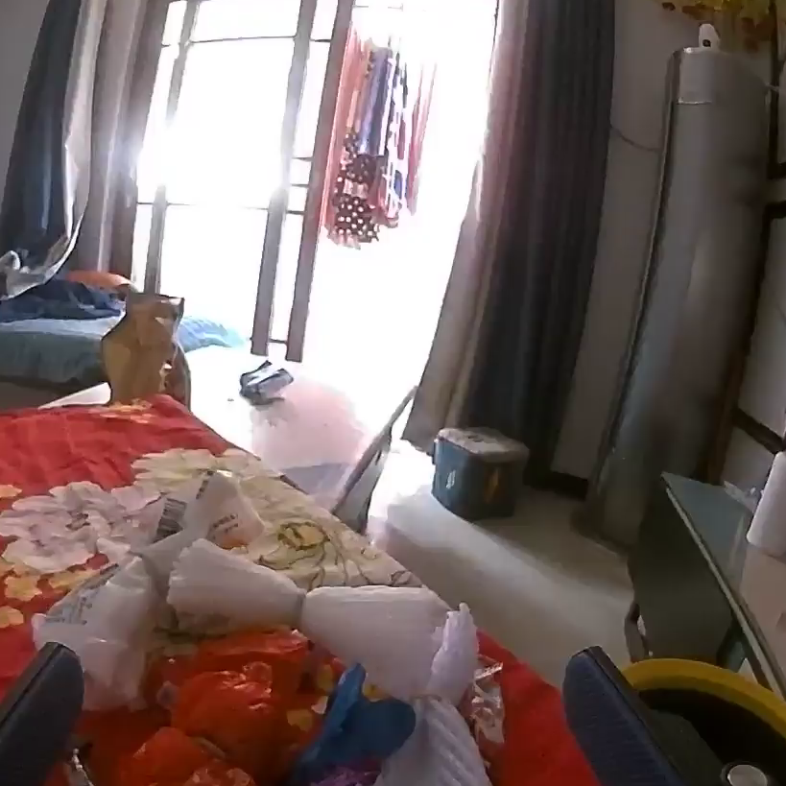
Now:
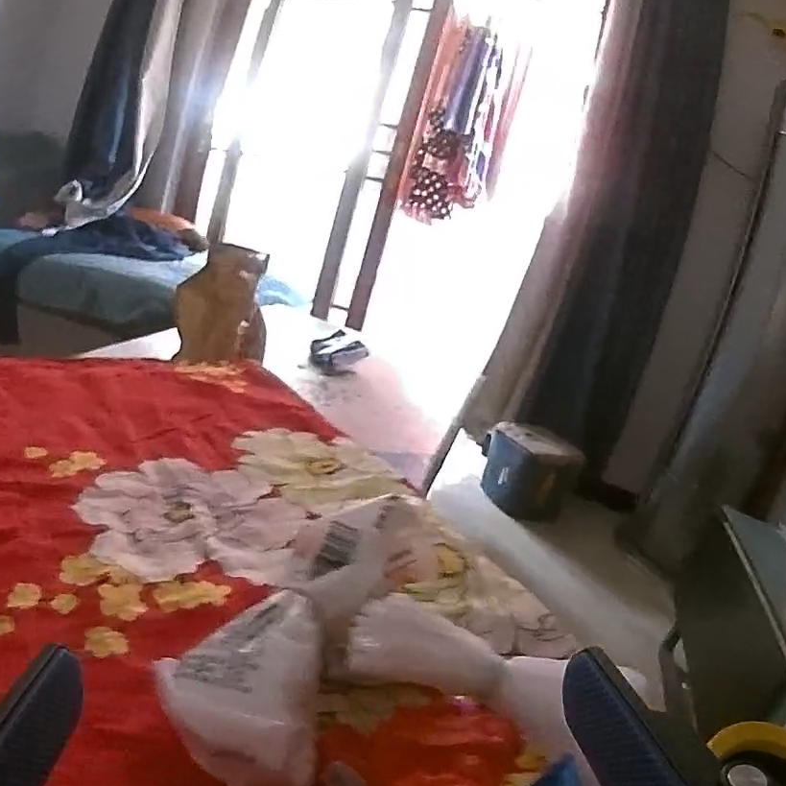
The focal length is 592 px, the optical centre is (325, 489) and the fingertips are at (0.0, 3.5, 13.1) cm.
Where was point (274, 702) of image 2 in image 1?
[102, 629]
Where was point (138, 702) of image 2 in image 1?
[27, 655]
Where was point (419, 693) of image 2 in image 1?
[238, 626]
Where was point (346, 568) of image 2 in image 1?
[177, 534]
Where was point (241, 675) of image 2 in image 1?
[80, 613]
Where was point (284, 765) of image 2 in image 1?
[113, 680]
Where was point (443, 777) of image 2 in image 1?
[223, 674]
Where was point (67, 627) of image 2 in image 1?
out of view
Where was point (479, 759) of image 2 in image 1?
[265, 665]
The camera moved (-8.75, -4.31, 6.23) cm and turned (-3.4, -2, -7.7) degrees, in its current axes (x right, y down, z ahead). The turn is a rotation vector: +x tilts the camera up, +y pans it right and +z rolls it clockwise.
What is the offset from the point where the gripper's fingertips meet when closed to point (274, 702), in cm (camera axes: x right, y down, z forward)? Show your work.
Same point in image 1: (102, 629)
Lens distortion: too large to triangulate
Estimated depth ≈ 21.7 cm
Right of the camera ≈ -2.0 cm
Down from the camera ≈ 8.3 cm
From the fingertips = (right, down, depth) - fingertips = (-2.0, 8.3, 21.7) - (0.0, 3.5, 13.1) = (-2.0, 4.8, 8.6) cm
Between the fingers? no
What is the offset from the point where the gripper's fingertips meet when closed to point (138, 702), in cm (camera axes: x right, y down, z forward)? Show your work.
Same point in image 1: (27, 655)
Lens distortion: large, but it mostly cancels out here
Corrected for the turn = (27, 655) rotated by (3.4, 2, 7.7) degrees = (39, 577)
Disparity in y = 577 - 702 = -125 px
Pixels from centre = 577 - 489 = 88 px
Depth = (focal length × move down - pixels from centre × move ahead) / disparity = (592 × (-4.31) - 88 × 6.23) / (-125) = (-2551.52 - 548.24) / (-125) = -3099.76 / (-125) = 24.8 cm
Right of the camera ≈ -8.6 cm
Down from the camera ≈ 9.8 cm
From the fingertips = (right, down, depth) - fingertips = (-8.6, 9.8, 24.8) - (0.0, 3.5, 13.1) = (-8.6, 6.3, 11.7) cm
Between the fingers? no
